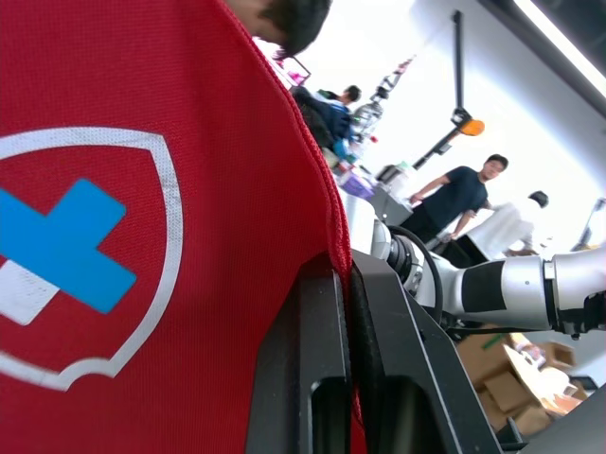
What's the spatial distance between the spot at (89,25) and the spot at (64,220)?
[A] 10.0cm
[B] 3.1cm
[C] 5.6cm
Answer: [C]
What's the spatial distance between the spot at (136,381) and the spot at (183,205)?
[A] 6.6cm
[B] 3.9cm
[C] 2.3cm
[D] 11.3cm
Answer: [A]
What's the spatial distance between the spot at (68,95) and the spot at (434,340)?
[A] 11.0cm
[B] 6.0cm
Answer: [A]
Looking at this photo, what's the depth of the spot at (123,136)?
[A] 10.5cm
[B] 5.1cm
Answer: [A]
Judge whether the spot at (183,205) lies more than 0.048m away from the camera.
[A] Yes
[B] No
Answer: [A]
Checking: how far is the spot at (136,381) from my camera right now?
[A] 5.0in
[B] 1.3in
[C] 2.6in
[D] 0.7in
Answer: [A]
